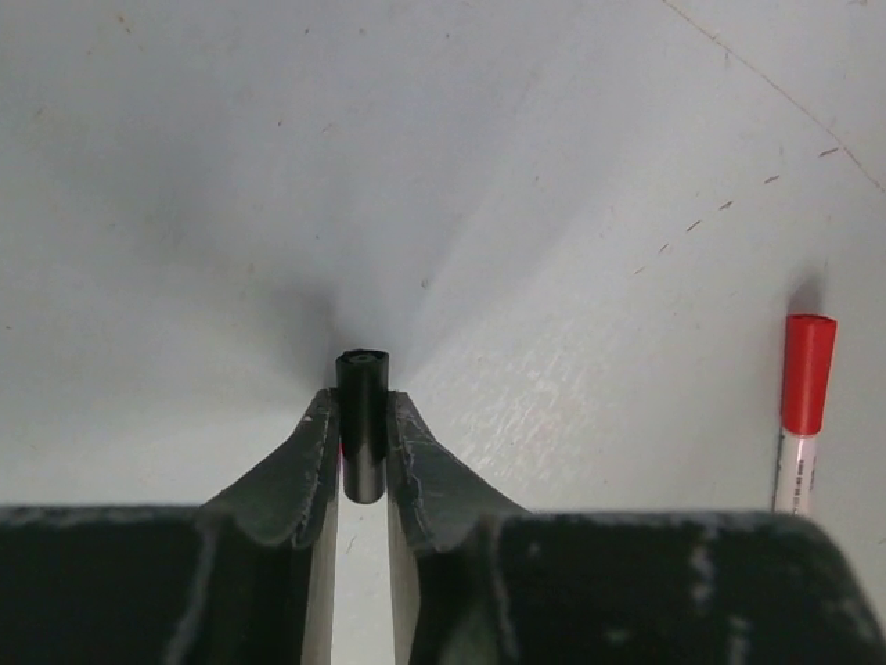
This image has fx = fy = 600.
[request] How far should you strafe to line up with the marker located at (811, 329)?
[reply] right by 0.133 m
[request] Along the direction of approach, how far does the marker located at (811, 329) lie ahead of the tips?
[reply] around 0.033 m
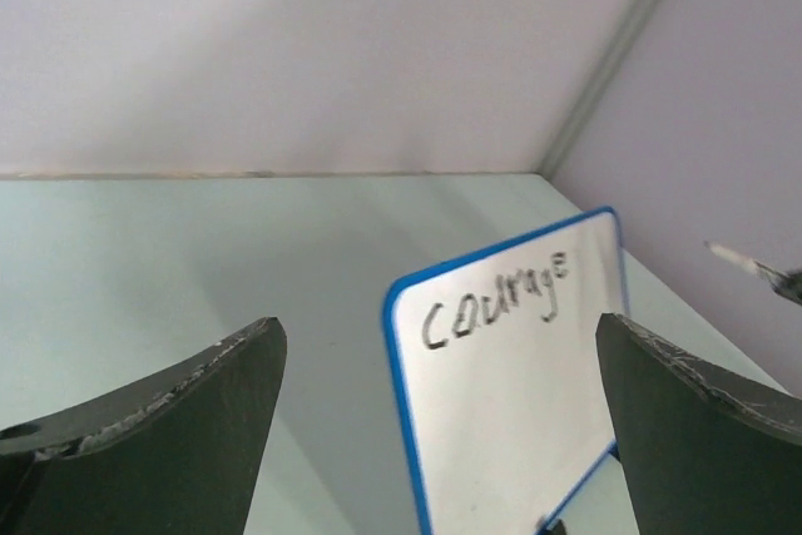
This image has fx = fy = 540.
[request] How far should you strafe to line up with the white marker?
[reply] right by 0.216 m
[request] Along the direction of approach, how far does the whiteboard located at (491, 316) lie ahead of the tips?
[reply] around 0.111 m
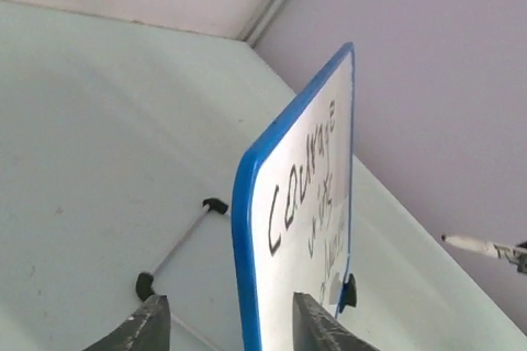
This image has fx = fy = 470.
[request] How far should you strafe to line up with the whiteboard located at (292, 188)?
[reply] right by 0.026 m
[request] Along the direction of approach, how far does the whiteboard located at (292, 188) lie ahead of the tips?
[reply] around 0.068 m
